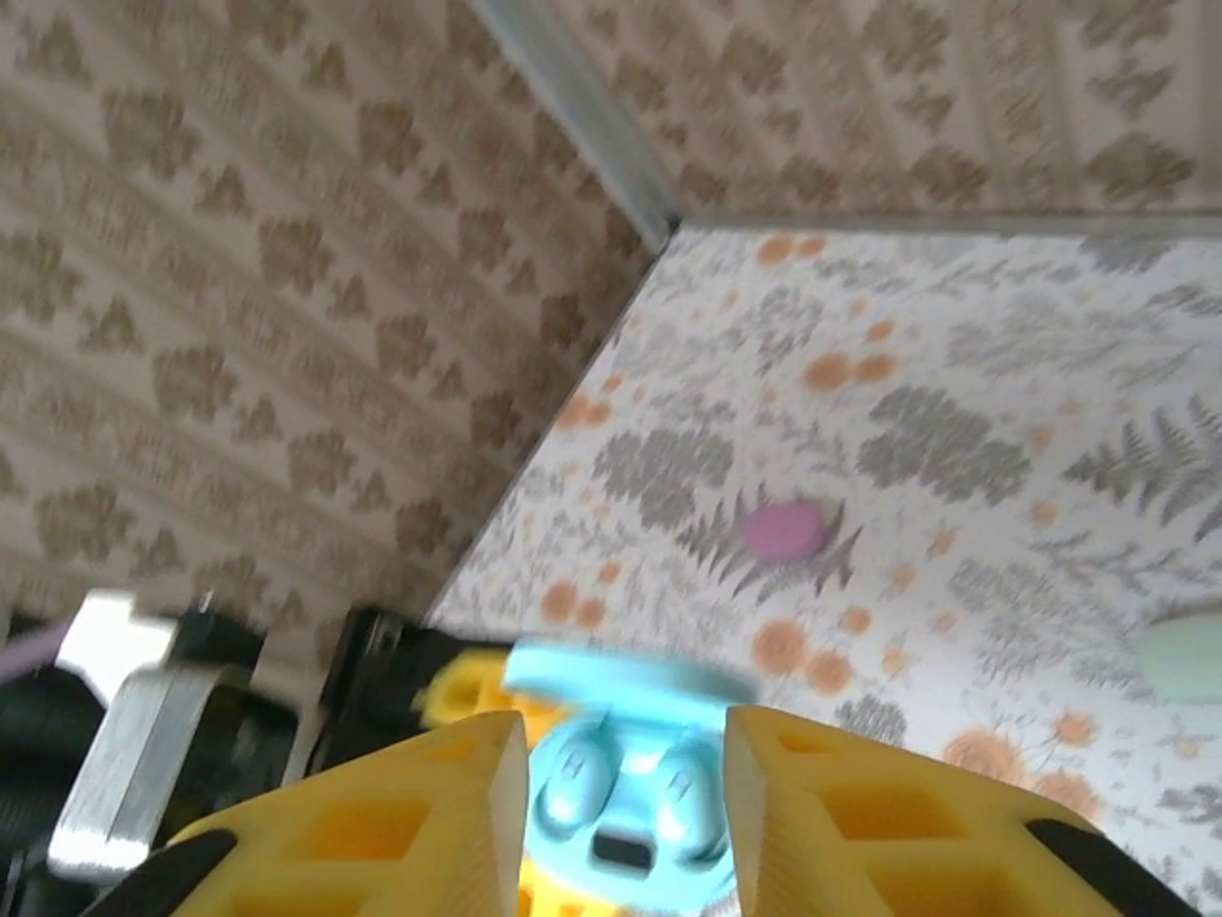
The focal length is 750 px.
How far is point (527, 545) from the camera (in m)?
0.728
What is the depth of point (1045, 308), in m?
0.547
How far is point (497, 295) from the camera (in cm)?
80.9
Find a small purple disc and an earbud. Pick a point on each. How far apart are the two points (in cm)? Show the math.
Small purple disc: at (783, 530), depth ≈ 54.6 cm
Earbud: at (579, 784), depth ≈ 17.4 cm
Difference in the image plane ≈ 13.3 cm
Depth difference = 54.6 - 17.4 = 37.2 cm
Total distance = sqrt(difference in the image plane^2 + depth difference^2) = sqrt(13.3^2 + 37.2^2) = 39.5 cm
